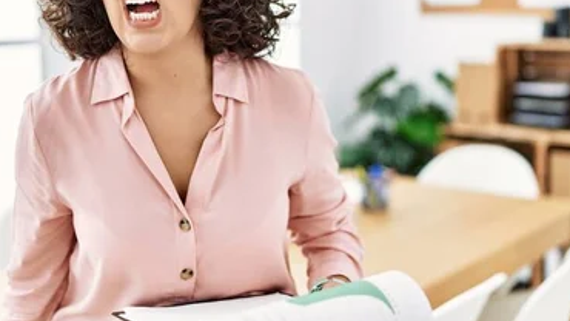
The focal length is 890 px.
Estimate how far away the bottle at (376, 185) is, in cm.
267.0
